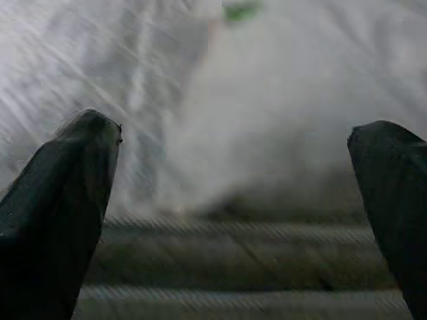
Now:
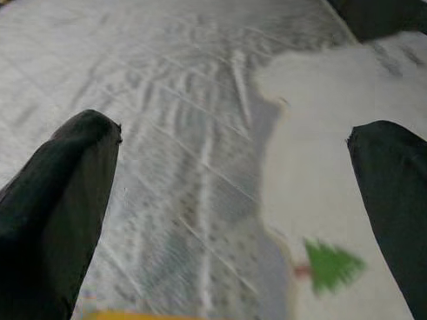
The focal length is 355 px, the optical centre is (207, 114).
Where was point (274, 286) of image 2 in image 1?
[198, 46]
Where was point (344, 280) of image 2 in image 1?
[251, 15]
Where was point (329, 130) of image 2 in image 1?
out of view
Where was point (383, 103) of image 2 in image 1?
out of view
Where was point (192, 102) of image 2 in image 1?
out of view
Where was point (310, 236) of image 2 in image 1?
[229, 4]
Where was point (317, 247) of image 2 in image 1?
[234, 6]
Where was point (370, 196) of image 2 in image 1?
on the gripper
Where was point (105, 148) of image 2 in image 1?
on the gripper
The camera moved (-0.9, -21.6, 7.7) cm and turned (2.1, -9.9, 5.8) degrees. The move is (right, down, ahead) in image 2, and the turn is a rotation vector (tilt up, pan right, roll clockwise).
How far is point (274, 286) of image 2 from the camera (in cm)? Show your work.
In image 1: (198, 46)
Lens distortion: small
Without the rotation = (198, 46) rotated by (-2.1, 9.9, -5.8) degrees = (253, 57)
Shift in y = 57 − 286 = -229 px
Pixels from centre = 57 − 114 = -57 px
Depth = (focal length × move down − pixels from centre × move ahead) ÷ shift = (355 × (-21.6) − (-57) × 7.7) ÷ (-229) = (-7668 − (-438.9)) ÷ (-229) = -7229.1 ÷ (-229) = 31.6 cm
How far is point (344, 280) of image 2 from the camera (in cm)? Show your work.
In image 1: (251, 15)
Lens distortion: small
Without the rotation = (251, 15) rotated by (-2.1, 9.9, -5.8) degrees = (304, 19)
Shift in y = 19 − 280 = -261 px
Pixels from centre = 19 − 114 = -95 px
Depth = (focal length × move down − pixels from centre × move ahead) ÷ shift = (355 × (-21.6) − (-95) × 7.7) ÷ (-261) = (-7668 − (-731.5)) ÷ (-261) = -6936.5 ÷ (-261) = 26.6 cm
